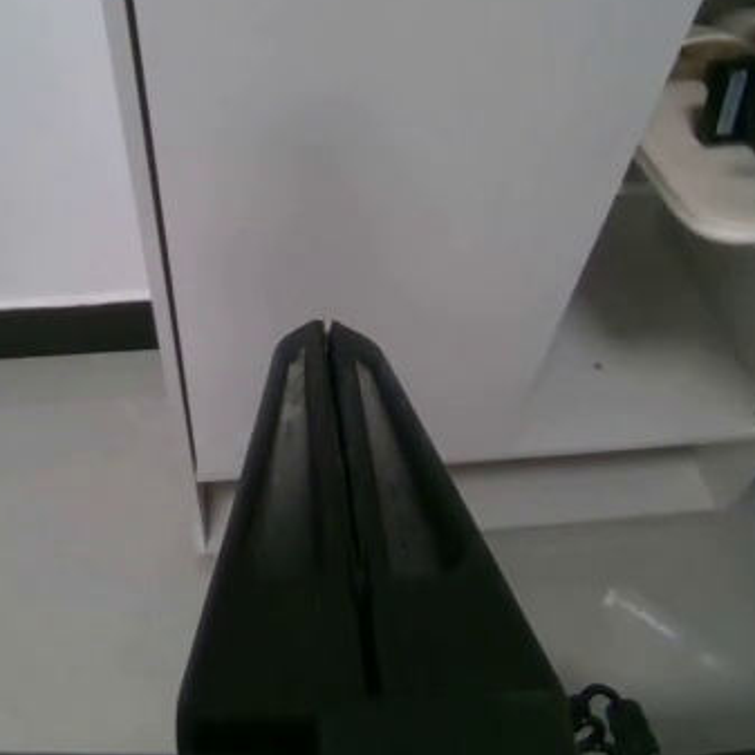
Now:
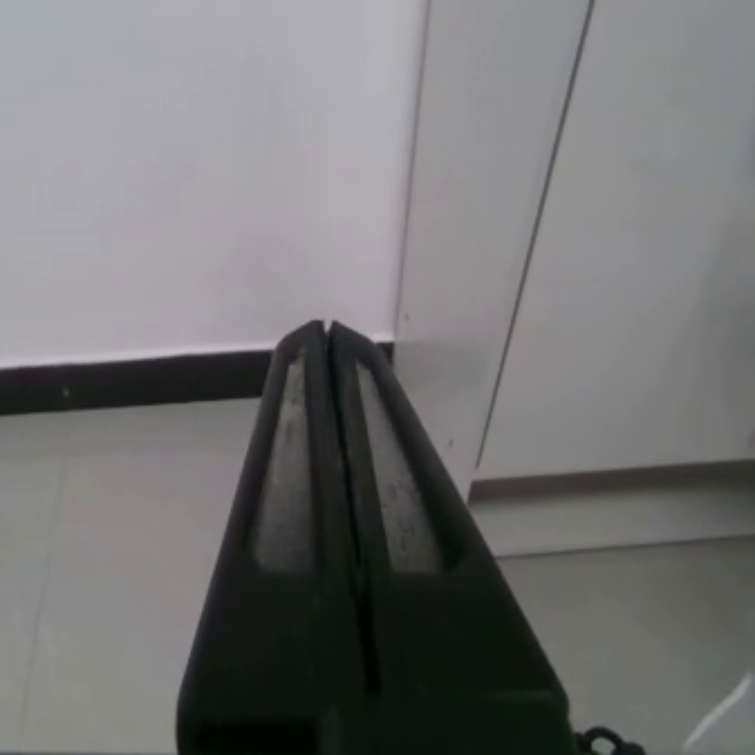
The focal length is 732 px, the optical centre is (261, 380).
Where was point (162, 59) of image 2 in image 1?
out of view
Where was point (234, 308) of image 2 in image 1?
out of view
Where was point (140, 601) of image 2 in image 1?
out of view
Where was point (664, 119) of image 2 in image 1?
[258, 64]
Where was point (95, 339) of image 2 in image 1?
out of view
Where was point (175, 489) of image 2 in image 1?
out of view
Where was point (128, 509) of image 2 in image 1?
out of view
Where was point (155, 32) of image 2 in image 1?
out of view
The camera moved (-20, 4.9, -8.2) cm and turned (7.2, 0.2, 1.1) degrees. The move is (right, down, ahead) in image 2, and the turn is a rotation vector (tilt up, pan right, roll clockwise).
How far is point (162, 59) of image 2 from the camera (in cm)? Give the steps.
Same point in image 1: out of view, so can't triangulate
Depth by eye ≈ 52.5 cm
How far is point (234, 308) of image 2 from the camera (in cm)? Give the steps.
Same point in image 1: out of view, so can't triangulate
Depth by eye ≈ 66.8 cm
